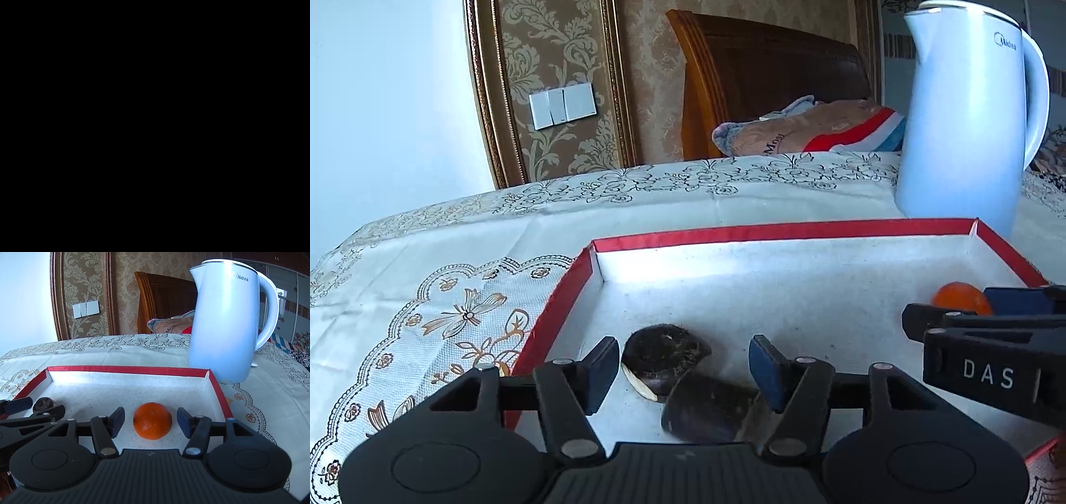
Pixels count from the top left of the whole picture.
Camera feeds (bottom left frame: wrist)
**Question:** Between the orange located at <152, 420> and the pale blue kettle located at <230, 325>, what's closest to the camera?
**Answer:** orange

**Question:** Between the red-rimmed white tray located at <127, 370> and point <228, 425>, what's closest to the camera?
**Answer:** point <228, 425>

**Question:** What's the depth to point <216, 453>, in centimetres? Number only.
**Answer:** 5.1

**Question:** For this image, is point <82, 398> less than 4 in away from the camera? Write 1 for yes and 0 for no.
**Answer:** 0

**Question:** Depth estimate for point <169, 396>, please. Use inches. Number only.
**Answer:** 8.7

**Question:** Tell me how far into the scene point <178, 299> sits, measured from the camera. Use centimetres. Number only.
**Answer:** 123.7

